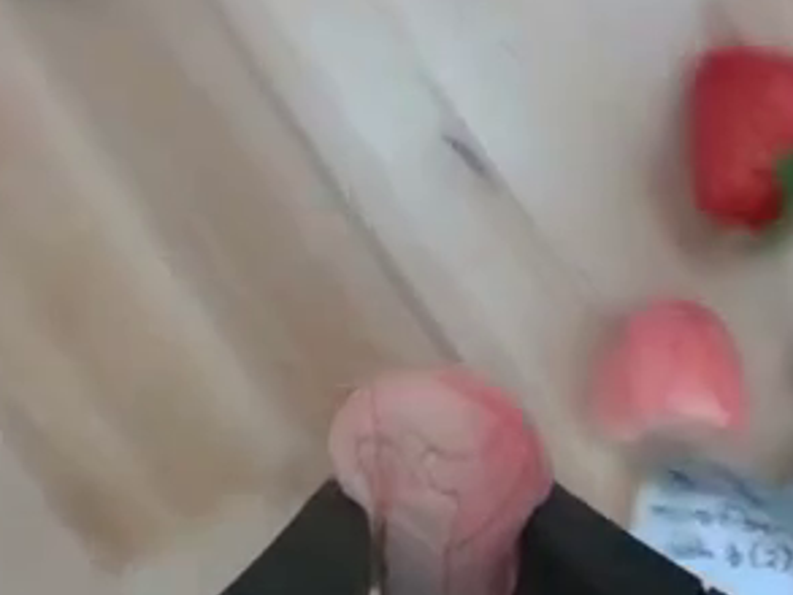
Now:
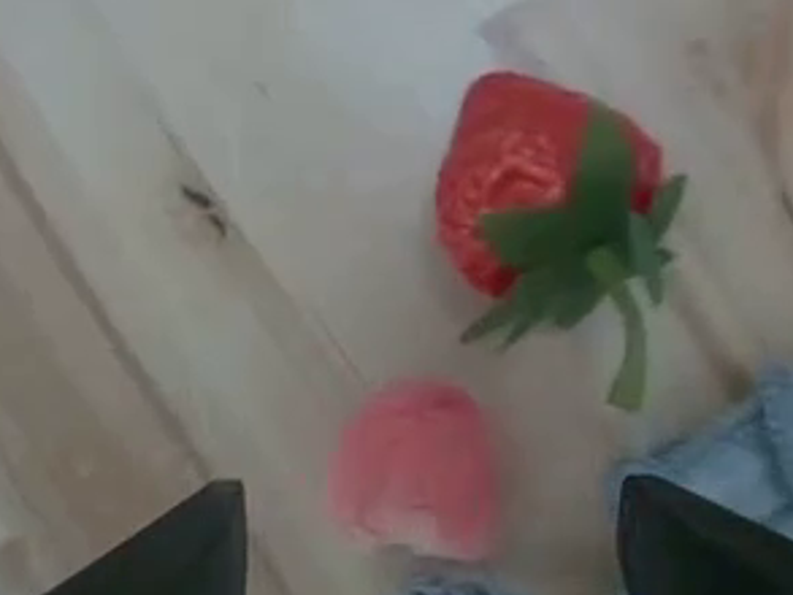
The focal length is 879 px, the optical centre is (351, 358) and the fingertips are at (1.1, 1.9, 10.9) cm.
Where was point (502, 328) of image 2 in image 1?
[729, 250]
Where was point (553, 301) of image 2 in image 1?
[791, 227]
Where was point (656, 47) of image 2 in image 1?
out of view
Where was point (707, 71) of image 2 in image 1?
out of view
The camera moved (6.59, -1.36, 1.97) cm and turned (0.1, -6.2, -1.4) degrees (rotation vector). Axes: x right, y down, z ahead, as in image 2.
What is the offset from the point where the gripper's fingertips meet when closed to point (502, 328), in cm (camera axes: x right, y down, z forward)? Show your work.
Same point in image 1: (729, 250)
Lens distortion: small
Without the rotation = (729, 250) rotated by (-0.1, 6.2, 1.4) degrees = (850, 257)
Shift in x = 850 - 502 = 348 px
Pixels from centre = 850 - 351 = 499 px
Depth = (focal length * move right - pixels from centre * move ahead) / shift = (879 * 6.59 - 499 * 1.97) / 348 = (5792.61 - 983.03) / 348 = 4809.58 / 348 = 13.8 cm
Right of the camera = (x - centre x) * depth / focal length = (502 - 351) * 13.8 / 879 = 2.4 cm
Down from the camera = (y - centre y) * depth / focal length = (328 - 358) * 13.8 / 879 = -0.5 cm
Offset = (right, down, depth) - fingertips = (2.4, -0.5, 13.8) - (1.1, 1.9, 10.9) = (1.3, -2.4, 2.9) cm
Would closing now pinch that exact spot? no
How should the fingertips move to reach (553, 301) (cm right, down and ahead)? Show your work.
Same point in image 1: (791, 227)
Lens distortion: small
Without the rotation = (791, 227) rotated by (-0.1, 6.2, 1.4) degrees = (920, 233)
Shift in x = 920 - 553 = 367 px
Pixels from centre = 920 - 351 = 569 px
Depth = (focal length * move right - pixels from centre * move ahead) / shift = (879 * 6.59 - 569 * 1.97) / 367 = (5792.61 - 1120.93) / 367 = 4671.68 / 367 = 12.7 cm
Right of the camera = (x - centre x) * depth / focal length = (553 - 351) * 12.7 / 879 = 2.9 cm
Down from the camera = (y - centre y) * depth / focal length = (301 - 358) * 12.7 / 879 = -0.8 cm
Offset = (right, down, depth) - fingertips = (2.9, -0.8, 12.7) - (1.1, 1.9, 10.9) = (1.8, -2.7, 1.8) cm
Would closing now pinch that exact spot? no
